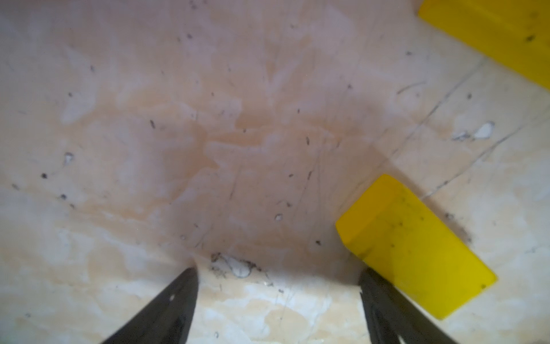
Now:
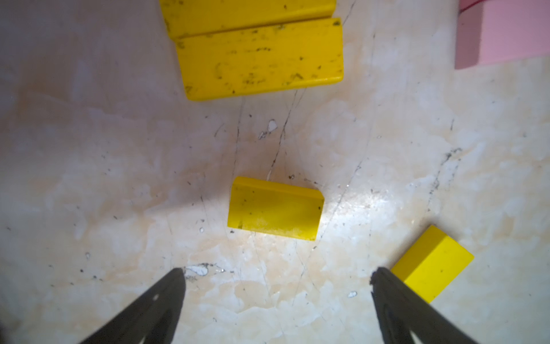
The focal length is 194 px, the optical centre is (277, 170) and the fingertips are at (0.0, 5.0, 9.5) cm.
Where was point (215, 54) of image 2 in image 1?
out of view
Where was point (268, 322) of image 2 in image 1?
out of view
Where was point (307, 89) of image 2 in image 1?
out of view
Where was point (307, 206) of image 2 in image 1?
[469, 277]
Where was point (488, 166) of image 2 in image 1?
out of view
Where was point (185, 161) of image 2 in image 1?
[326, 104]
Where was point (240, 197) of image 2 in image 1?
[398, 215]
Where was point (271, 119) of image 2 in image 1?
[491, 121]
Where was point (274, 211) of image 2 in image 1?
[424, 261]
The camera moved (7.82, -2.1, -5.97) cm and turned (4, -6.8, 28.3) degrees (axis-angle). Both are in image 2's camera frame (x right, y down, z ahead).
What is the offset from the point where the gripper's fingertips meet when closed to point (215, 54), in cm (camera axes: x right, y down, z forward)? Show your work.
Match in image 1: out of view, so can't triangulate
Estimated depth ≈ 10.6 cm
Right of the camera ≈ -3.4 cm
Down from the camera ≈ -6.0 cm
From the fingertips = (right, down, depth) − fingertips = (-3.4, -6.0, 10.6) − (0.0, 5.0, 9.5) = (-3.4, -11.0, 1.1) cm
Between the fingers? no
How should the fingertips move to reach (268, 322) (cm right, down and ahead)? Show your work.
Match in image 1: out of view, so can't triangulate
Estimated depth ≈ 16.5 cm
Right of the camera ≈ -0.8 cm
Down from the camera ≈ 12.2 cm
From the fingertips = (right, down, depth) − fingertips = (-0.8, 12.2, 16.5) − (0.0, 5.0, 9.5) = (-0.8, 7.2, 7.0) cm
Between the fingers? no
